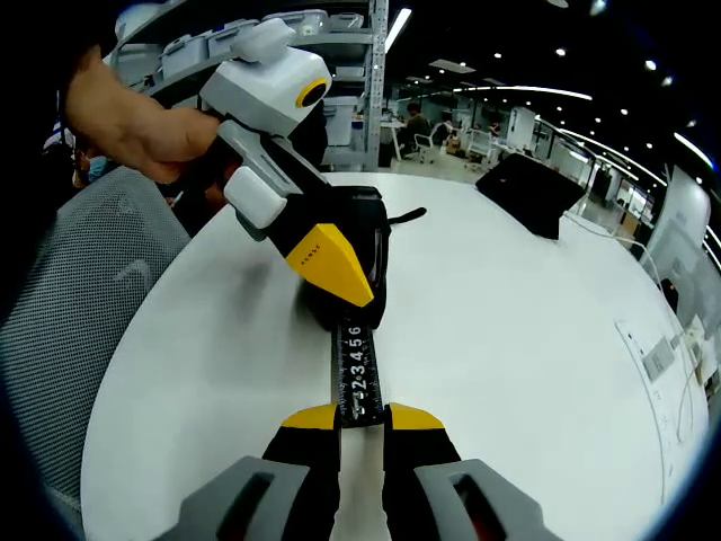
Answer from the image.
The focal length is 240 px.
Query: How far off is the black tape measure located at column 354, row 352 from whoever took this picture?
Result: approx. 13.7 centimetres
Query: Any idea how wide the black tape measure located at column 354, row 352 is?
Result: approx. 2.2 centimetres
